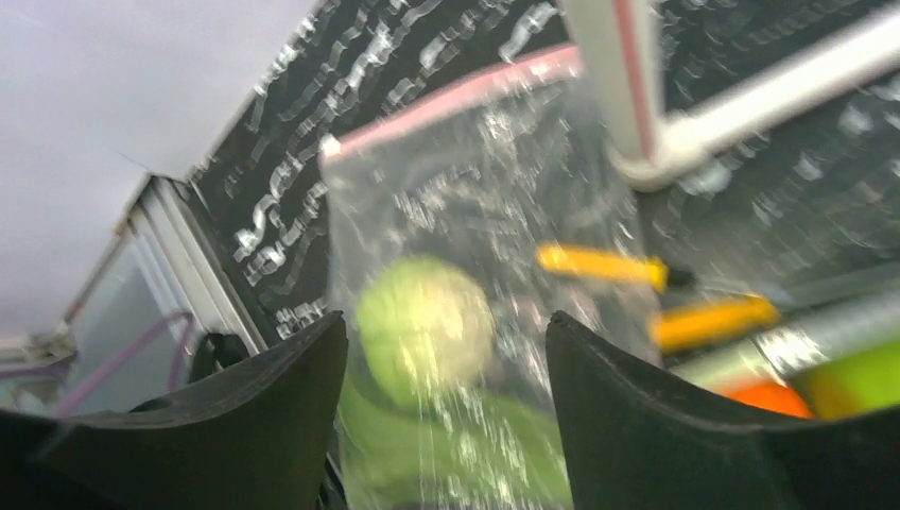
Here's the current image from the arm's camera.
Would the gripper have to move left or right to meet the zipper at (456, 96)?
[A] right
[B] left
[A]
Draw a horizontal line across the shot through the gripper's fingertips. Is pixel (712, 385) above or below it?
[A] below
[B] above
[A]
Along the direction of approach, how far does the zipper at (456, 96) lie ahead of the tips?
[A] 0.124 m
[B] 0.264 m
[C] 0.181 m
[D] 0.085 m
[B]
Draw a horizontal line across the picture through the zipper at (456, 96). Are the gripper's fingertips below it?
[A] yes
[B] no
[A]
